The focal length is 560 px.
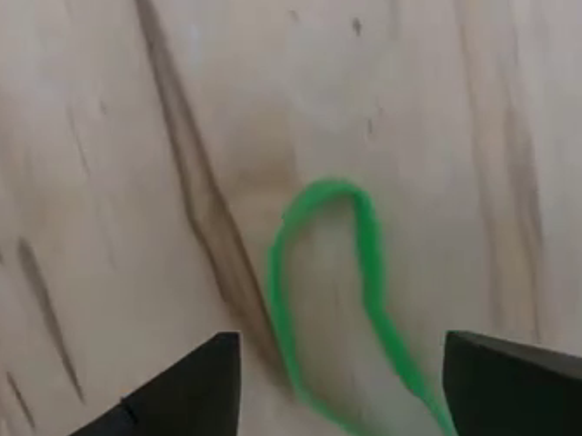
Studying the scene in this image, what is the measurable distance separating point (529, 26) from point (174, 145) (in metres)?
0.073

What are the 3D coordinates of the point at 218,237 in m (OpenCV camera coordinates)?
(-0.015, 0.004, 0.116)

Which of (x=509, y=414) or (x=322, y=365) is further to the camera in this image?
(x=322, y=365)

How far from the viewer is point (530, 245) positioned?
0.116m

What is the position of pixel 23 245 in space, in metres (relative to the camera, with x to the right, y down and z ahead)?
(-0.055, 0.006, 0.116)

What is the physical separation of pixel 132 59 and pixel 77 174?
25mm

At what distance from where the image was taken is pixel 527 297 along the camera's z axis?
117mm

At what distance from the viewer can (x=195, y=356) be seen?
3.51 inches

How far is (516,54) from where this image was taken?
0.112 m

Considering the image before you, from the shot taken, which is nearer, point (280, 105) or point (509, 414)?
point (509, 414)

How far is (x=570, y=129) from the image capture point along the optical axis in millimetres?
114

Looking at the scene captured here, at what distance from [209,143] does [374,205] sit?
0.116 feet

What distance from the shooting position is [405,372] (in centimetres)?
11.8

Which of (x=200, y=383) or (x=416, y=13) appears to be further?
(x=416, y=13)

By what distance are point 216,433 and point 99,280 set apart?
0.164 ft

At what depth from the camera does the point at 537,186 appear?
0.376 feet

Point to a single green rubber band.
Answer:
(358, 350)

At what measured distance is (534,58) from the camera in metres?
0.112
